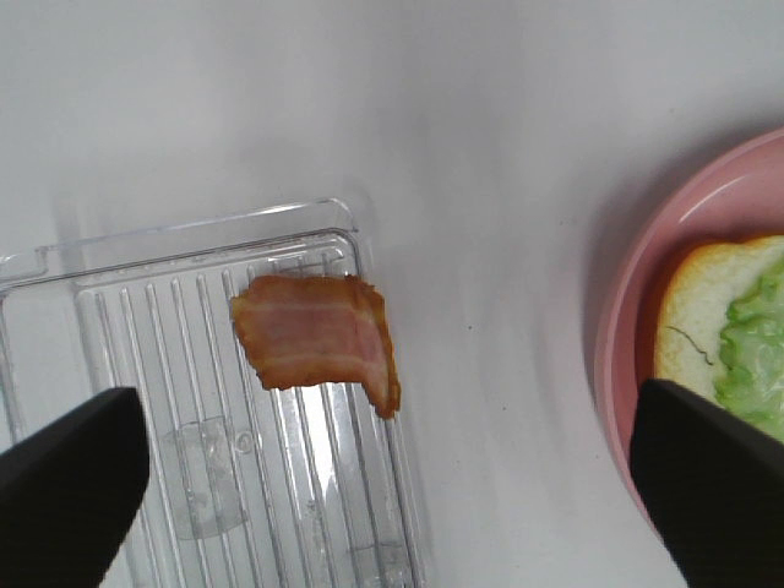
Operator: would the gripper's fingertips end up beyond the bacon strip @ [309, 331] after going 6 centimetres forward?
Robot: No
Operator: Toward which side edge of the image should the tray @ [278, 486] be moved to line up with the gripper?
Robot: right
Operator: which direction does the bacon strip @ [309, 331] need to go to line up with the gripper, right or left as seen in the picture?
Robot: right
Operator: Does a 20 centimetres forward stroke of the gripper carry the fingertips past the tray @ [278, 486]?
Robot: Yes
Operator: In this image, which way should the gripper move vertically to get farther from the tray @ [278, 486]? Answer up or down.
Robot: up
